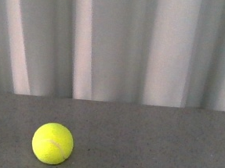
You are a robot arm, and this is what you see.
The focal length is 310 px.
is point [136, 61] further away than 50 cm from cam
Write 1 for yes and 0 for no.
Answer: 1
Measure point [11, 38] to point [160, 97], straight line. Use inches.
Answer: 13.9 in
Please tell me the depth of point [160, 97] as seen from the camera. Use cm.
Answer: 72.2 cm
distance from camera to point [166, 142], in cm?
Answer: 59.4 cm
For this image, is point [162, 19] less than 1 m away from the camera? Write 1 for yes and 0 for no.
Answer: 1
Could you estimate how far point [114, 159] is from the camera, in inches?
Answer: 21.0 in
